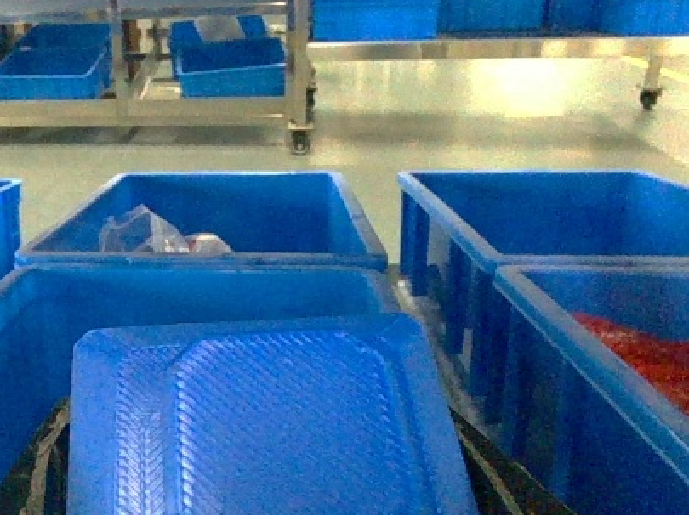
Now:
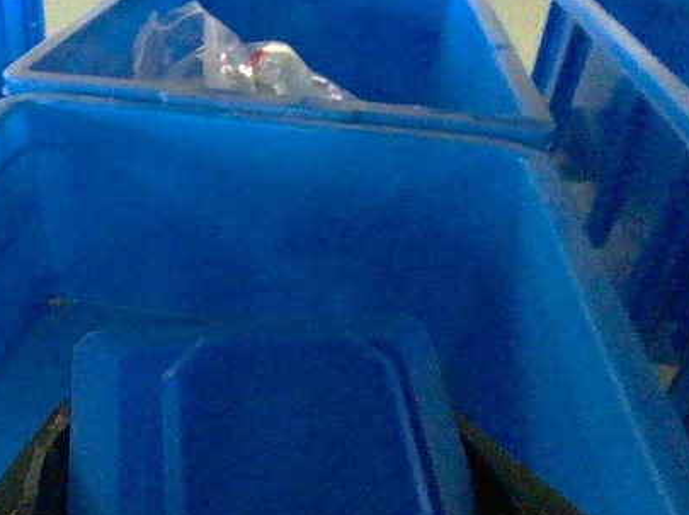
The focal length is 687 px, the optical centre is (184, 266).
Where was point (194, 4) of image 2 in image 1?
[142, 207]
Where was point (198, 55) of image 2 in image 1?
[147, 243]
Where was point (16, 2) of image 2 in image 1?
[0, 217]
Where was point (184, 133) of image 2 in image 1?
[144, 282]
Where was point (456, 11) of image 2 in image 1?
[332, 200]
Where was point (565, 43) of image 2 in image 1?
[414, 220]
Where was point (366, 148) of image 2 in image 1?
[267, 280]
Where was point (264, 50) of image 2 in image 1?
[198, 239]
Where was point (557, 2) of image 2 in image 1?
[405, 191]
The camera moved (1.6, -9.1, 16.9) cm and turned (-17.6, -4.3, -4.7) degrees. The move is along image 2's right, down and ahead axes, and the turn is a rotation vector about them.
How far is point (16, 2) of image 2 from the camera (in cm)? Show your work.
Same point in image 1: (0, 217)
Lens distortion: small
Without the rotation = (0, 217) rotated by (17.6, 4.3, 4.7) degrees = (57, -18)
Disparity in x = 57 - 16 = 41 px
Pixels from centre = 57 - 184 = -127 px
Depth = (focal length * move right - pixels from centre * move ahead) / disparity = (687 * 1.6 - (-127) * 16.9) / 41 = (1099.2 - (-2146.3)) / 41 = 3245.5 / 41 = 79.2 cm
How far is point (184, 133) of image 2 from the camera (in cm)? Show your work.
Same point in image 1: (144, 282)
Lens distortion: small
Without the rotation = (144, 282) rotated by (17.6, 4.3, 4.7) degrees = (203, 64)
Disparity in y = 64 - 133 = -69 px
Pixels from centre = 64 - 266 = -202 px
Depth = (focal length * move down - pixels from centre * move ahead) / disparity = (687 * (-9.1) - (-202) * 16.9) / (-69) = (-6251.7 - (-3413.8)) / (-69) = -2837.9 / (-69) = 41.1 cm
